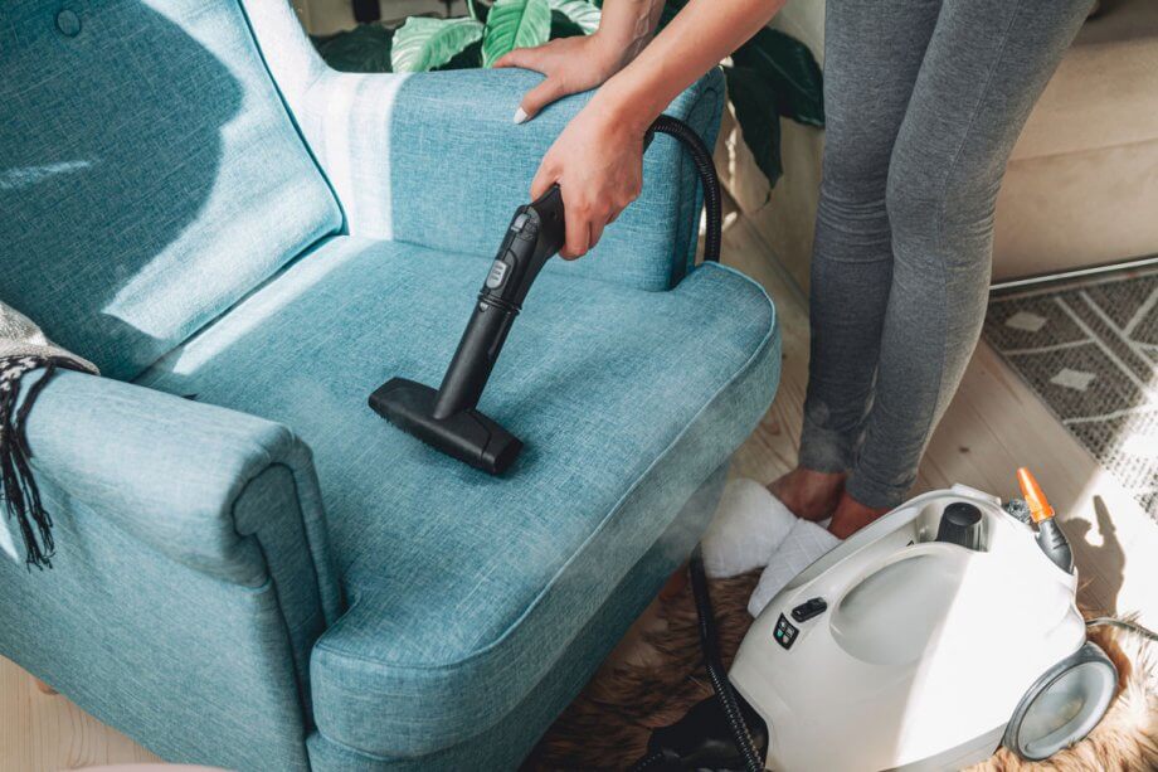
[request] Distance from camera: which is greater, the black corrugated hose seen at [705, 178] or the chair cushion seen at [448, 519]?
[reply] black corrugated hose
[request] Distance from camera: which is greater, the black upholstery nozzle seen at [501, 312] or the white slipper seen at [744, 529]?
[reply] white slipper
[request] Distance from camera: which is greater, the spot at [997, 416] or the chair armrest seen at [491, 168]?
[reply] spot at [997, 416]
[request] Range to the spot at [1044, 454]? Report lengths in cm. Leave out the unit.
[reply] 189.1
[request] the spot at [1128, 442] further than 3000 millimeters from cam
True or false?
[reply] False
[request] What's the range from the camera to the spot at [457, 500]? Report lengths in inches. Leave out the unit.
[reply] 51.9
